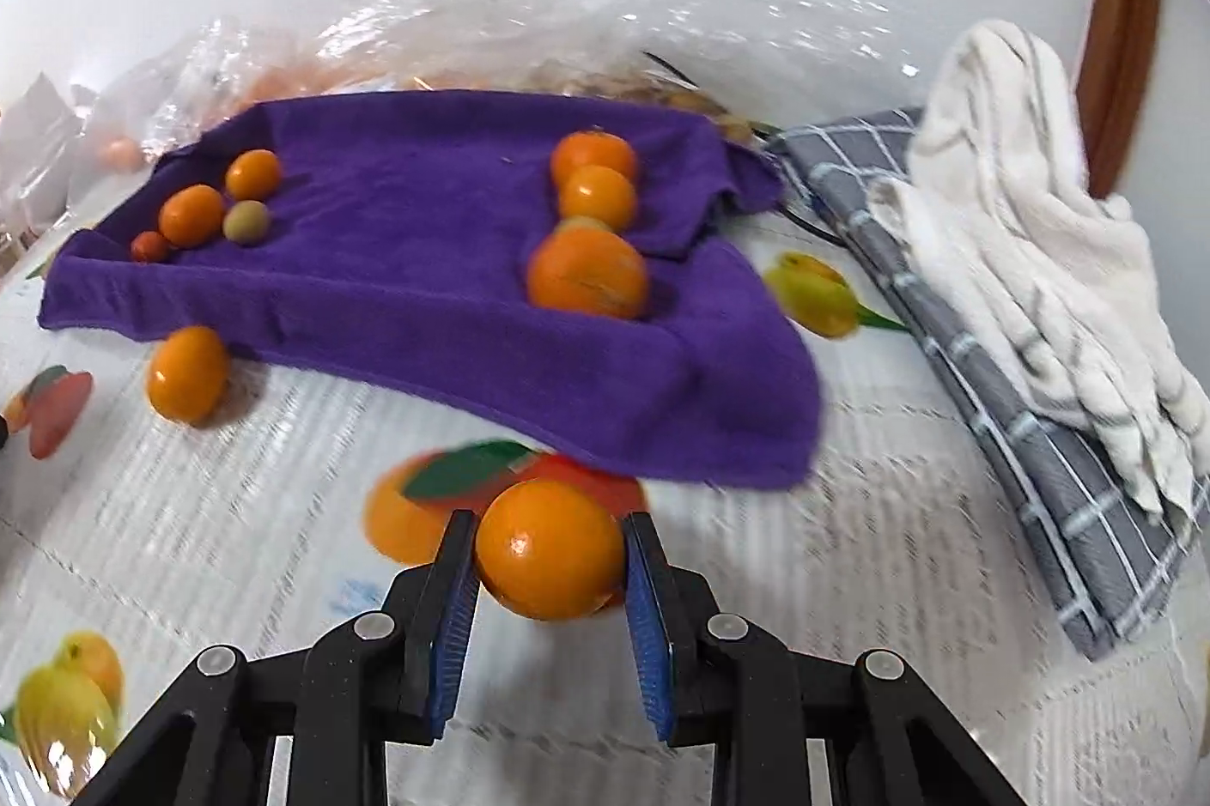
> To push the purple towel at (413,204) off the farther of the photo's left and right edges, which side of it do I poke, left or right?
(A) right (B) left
B
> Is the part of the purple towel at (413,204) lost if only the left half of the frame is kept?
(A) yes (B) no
B
